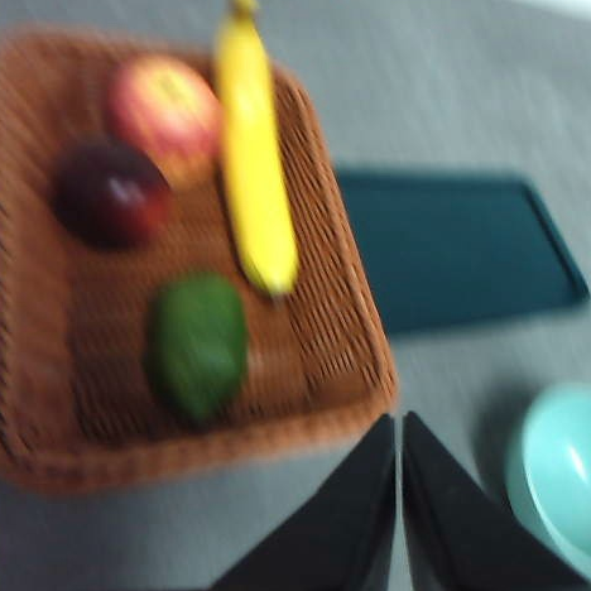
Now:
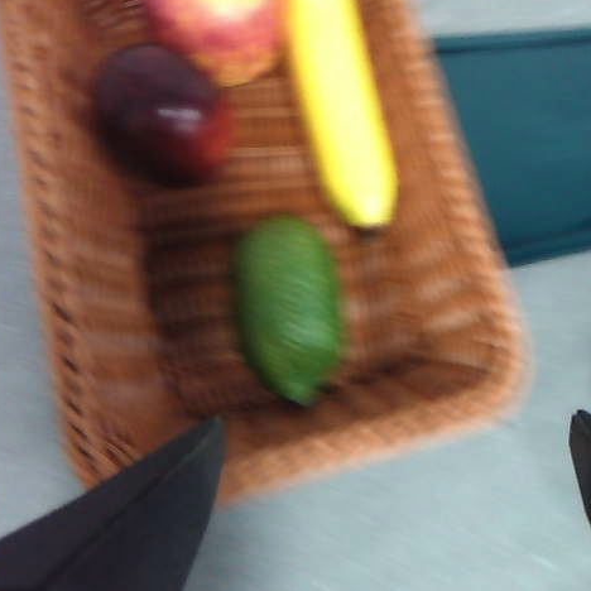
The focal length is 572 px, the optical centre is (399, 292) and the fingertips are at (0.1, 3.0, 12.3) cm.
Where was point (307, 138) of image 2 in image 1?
[230, 225]
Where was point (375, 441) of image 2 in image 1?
[263, 444]
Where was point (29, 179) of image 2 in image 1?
out of view
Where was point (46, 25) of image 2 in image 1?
[21, 117]
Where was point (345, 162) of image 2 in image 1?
[259, 236]
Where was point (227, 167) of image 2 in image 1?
[161, 239]
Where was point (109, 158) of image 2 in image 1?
[56, 224]
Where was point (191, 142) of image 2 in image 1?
[132, 211]
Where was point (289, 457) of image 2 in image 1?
[186, 451]
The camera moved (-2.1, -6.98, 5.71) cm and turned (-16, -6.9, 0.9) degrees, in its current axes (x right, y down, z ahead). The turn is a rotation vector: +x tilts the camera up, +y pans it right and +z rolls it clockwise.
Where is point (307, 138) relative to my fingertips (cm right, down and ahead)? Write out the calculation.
In image 1: (230, 225)
Lens distortion: small
With the camera's turn undone = (230, 225) rotated by (16, 6.9, -0.9) degrees = (291, 60)
Shift in y = 60 - 138 = -78 px
Pixels from centre = 60 - 292 = -232 px
Depth = (focal length * move down - pixels from centre * move ahead) / shift = (572 * (-6.98) - (-232) * 5.71) / (-78) = (-3992.56 - (-1324.72)) / (-78) = -2667.84 / (-78) = 34.2 cm
Right of the camera = (x - centre x) * depth / focal length = (307 - 399) * 34.2 / 572 = -5.5 cm
Down from the camera = (y - centre y) * depth / focal length = (138 - 292) * 34.2 / 572 = -9.2 cm
From the fingertips = (right, down, depth) - fingertips = (-5.5, -9.2, 34.2) - (0.1, 3.0, 12.3) = (-5.6, -12.2, 21.9) cm
Between the fingers? no
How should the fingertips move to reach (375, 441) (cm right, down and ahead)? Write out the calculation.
In image 1: (263, 444)
Lens distortion: small
With the camera's turn undone = (263, 444) rotated by (16, 6.9, -0.9) degrees = (339, 281)
Shift in y = 281 - 441 = -160 px
Pixels from centre = 281 - 292 = -11 px
Depth = (focal length * move down - pixels from centre * move ahead) / shift = (572 * (-6.98) - (-11) * 5.71) / (-160) = (-3992.56 - (-62.81)) / (-160) = -3929.75 / (-160) = 24.6 cm
Right of the camera = (x - centre x) * depth / focal length = (375 - 399) * 24.6 / 572 = -1.0 cm
Down from the camera = (y - centre y) * depth / focal length = (441 - 292) * 24.6 / 572 = 6.4 cm
From the fingertips = (right, down, depth) - fingertips = (-1.0, 6.4, 24.6) - (0.1, 3.0, 12.3) = (-1.1, 3.4, 12.3) cm
Between the fingers? no
